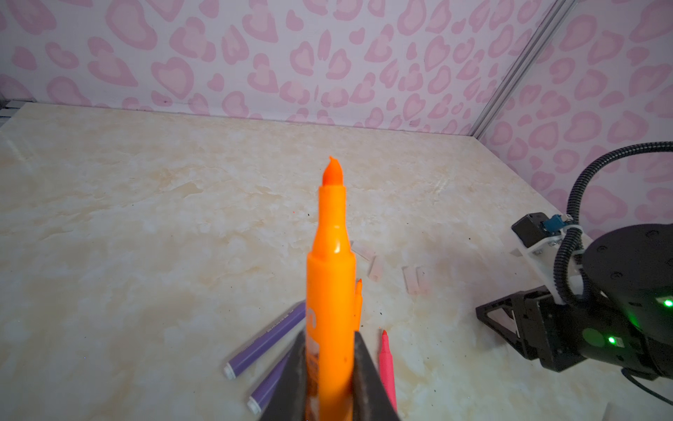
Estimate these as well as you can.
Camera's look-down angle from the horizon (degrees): 43
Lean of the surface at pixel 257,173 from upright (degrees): 90
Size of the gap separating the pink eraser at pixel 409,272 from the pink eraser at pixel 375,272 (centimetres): 3.3
